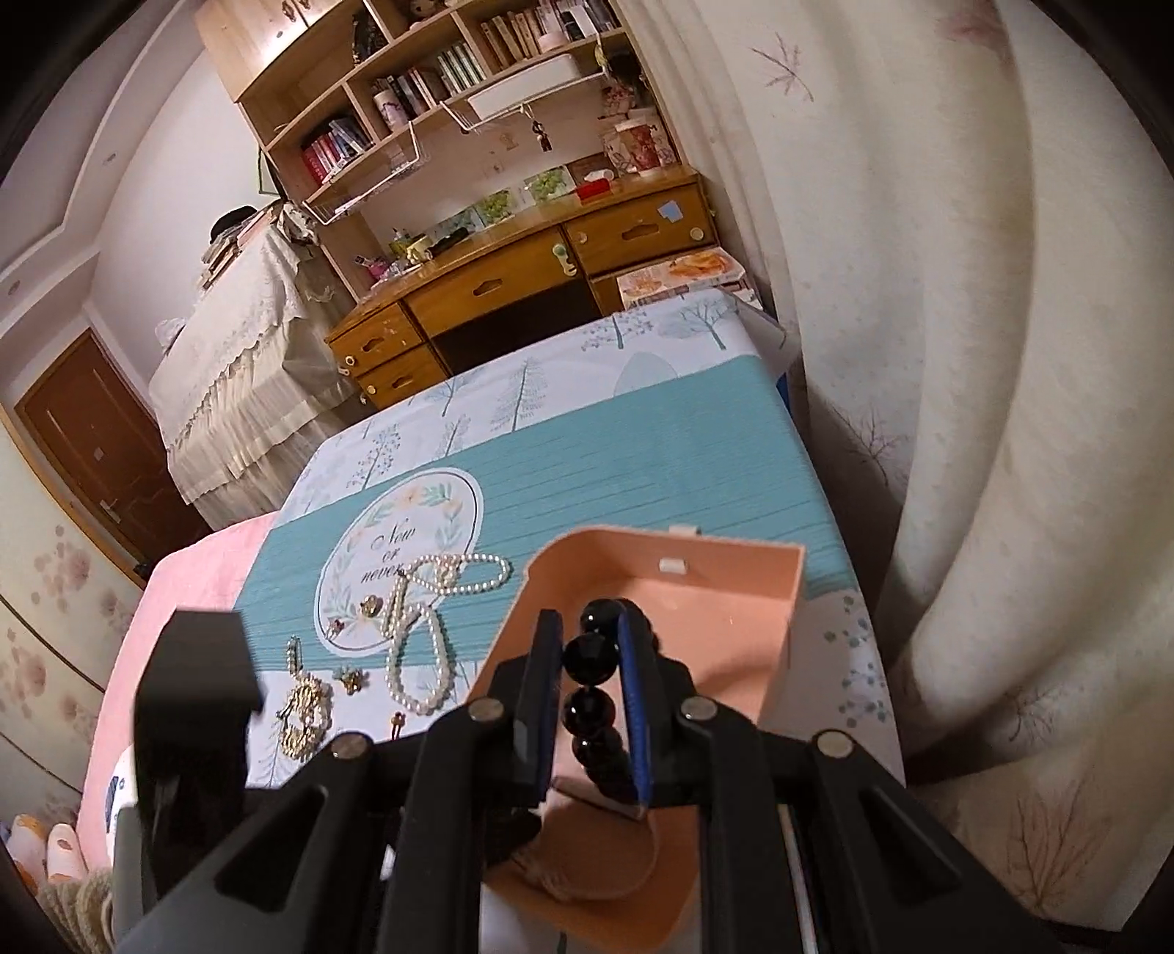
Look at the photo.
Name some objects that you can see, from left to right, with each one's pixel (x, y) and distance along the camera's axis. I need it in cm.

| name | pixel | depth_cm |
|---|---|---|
| gold brooch | [304, 718] | 28.1 |
| wooden desk | [387, 343] | 118.5 |
| white pearl necklace | [438, 574] | 32.6 |
| orange plastic box | [723, 608] | 22.0 |

